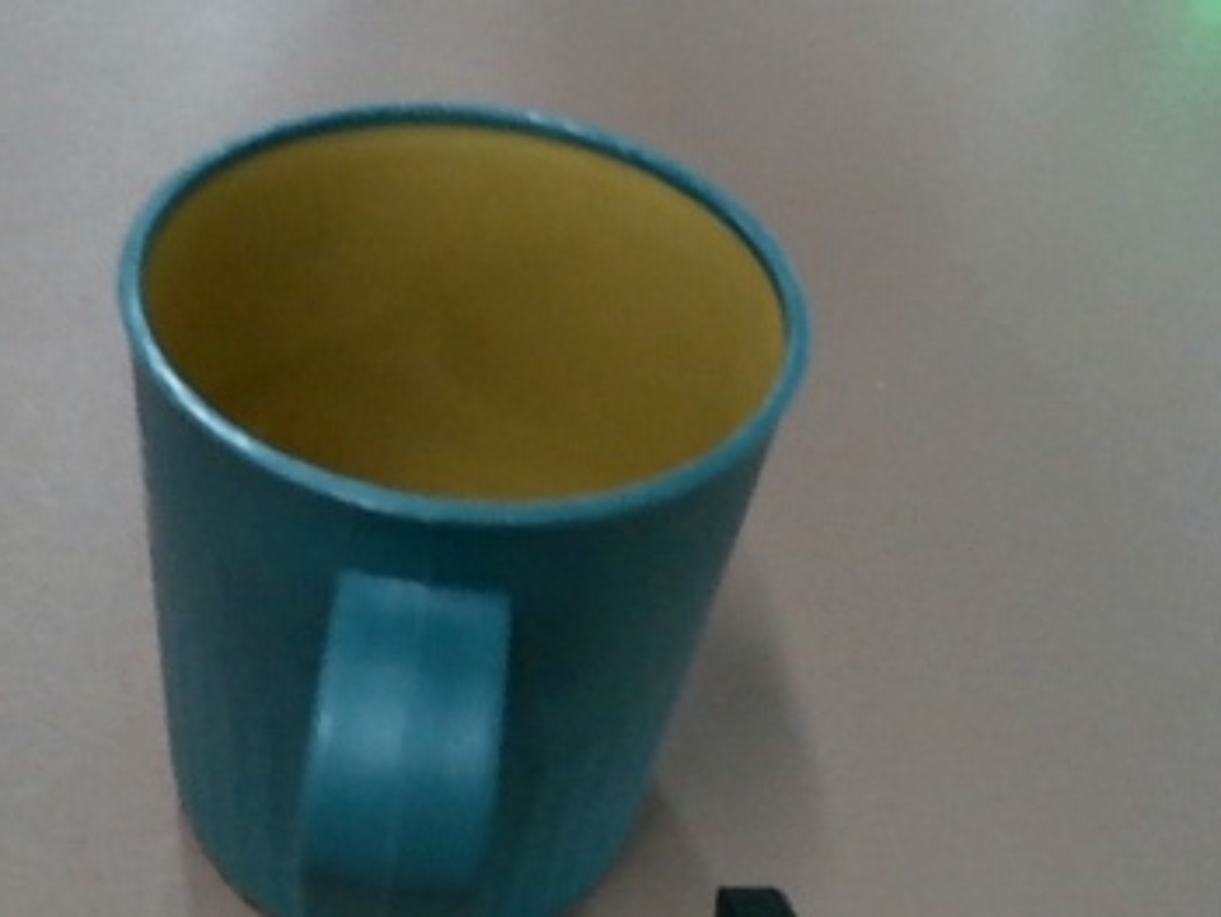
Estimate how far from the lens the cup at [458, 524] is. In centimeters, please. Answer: around 13.0cm
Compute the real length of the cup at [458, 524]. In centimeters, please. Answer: around 11.4cm
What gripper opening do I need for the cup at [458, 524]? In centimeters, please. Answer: around 7.1cm
